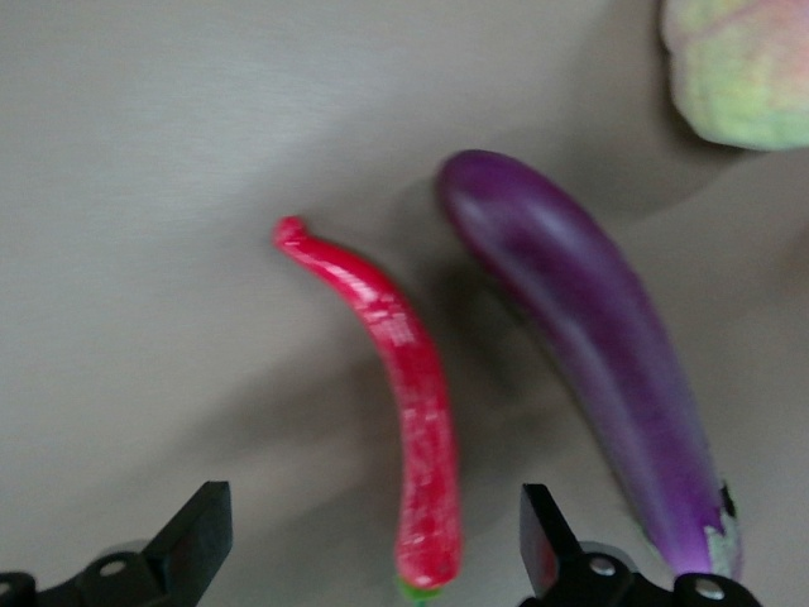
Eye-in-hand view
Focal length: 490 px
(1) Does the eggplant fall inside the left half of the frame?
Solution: No.
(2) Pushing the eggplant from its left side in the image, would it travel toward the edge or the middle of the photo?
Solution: The edge.
